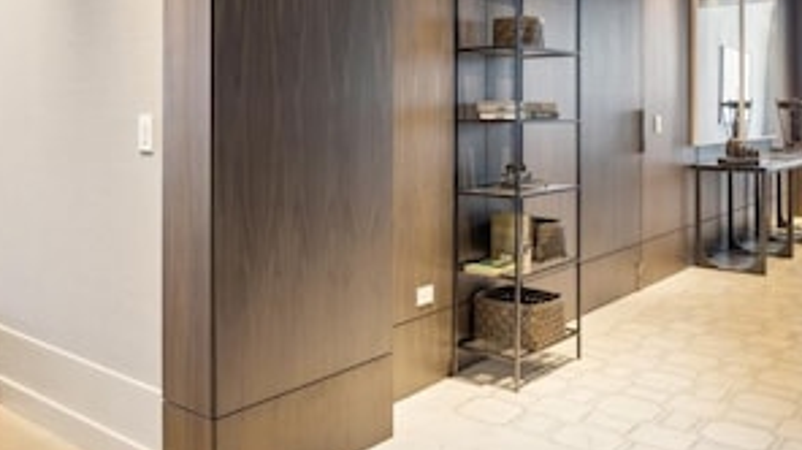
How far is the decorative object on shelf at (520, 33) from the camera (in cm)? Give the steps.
Opposite edges: (491, 32), (543, 30)
Actual size ≈ 25.3 cm
Apparent size = √((543 - 491)² + (32 - 30)²) = 52 px
Focal length ≈ 830 px
Depth = focal length × actual size / apparent size = 830 × 25.3 / 52 = 403.8 cm
